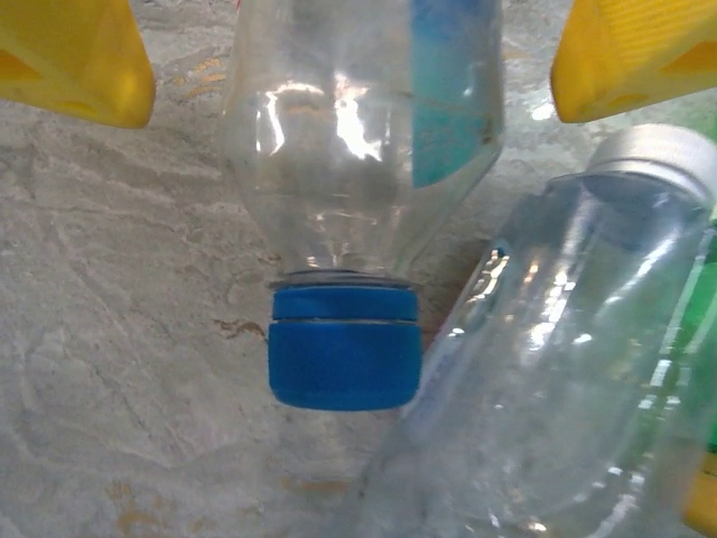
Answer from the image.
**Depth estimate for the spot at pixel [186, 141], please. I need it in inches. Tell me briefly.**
4.4 inches or so.

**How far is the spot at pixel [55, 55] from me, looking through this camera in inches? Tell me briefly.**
Roughly 2.5 inches.

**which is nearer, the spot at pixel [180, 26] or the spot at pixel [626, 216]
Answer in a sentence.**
It's the spot at pixel [626, 216].

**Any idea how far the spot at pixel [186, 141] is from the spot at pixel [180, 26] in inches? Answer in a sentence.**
They're about 1.3 inches apart.

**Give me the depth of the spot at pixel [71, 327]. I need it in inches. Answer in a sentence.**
I'd say 3.9 inches.

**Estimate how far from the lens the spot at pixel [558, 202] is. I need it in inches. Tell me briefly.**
Close to 4.1 inches.

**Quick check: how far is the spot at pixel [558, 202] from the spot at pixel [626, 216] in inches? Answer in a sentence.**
I'd say 0.6 inches.

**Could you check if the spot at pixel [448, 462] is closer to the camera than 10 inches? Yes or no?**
yes

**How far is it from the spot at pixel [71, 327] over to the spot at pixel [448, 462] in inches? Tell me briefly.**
Straight line: 3.7 inches.

